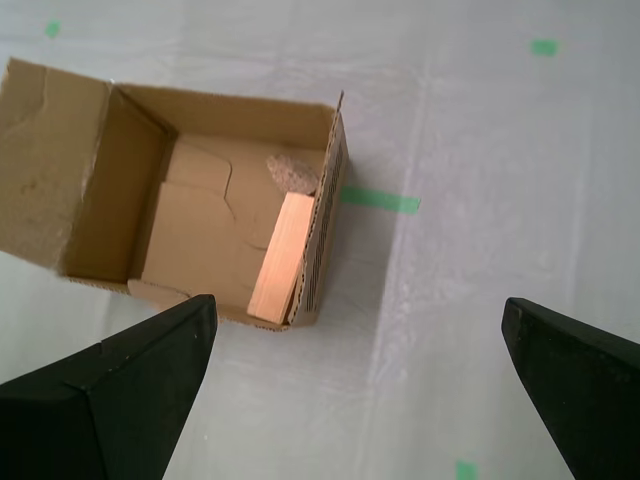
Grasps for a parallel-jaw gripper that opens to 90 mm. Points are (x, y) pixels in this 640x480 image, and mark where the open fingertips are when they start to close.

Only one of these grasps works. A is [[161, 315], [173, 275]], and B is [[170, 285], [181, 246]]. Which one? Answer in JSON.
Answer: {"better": "A", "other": "finger_hits_object"}

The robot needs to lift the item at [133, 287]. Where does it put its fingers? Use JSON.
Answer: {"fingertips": [[162, 316], [174, 274]]}

